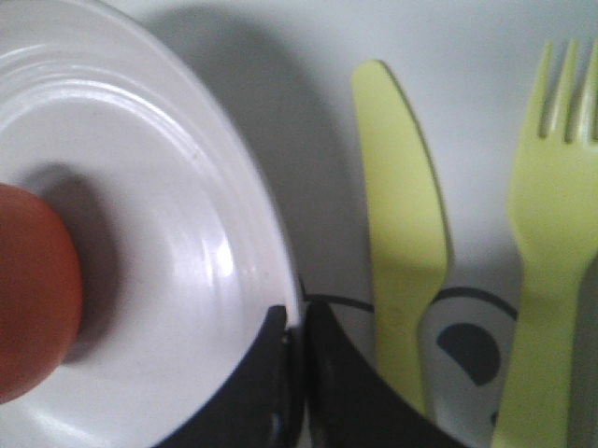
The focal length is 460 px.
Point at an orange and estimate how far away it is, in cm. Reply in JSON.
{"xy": [40, 271], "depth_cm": 14.2}
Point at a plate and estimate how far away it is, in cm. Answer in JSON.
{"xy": [113, 133], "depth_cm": 15.0}
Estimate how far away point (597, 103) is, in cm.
11.4
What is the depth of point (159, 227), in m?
0.15
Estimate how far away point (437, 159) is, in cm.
13.4
